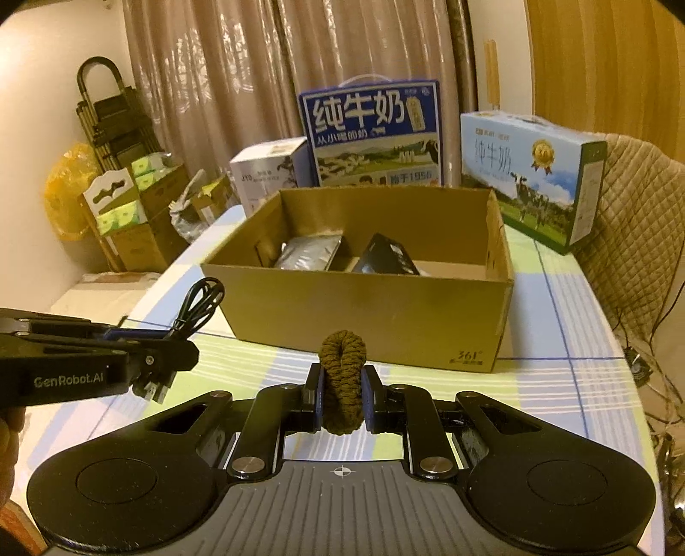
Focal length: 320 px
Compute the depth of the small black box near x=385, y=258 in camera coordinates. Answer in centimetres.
38.7 centimetres

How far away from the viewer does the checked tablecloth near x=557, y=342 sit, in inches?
13.0 inches

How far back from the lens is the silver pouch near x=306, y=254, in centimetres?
47.2 centimetres

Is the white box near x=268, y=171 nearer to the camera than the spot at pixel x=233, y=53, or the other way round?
the white box near x=268, y=171

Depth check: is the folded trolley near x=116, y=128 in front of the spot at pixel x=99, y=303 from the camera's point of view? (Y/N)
N

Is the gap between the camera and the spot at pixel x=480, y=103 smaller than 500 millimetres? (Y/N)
N

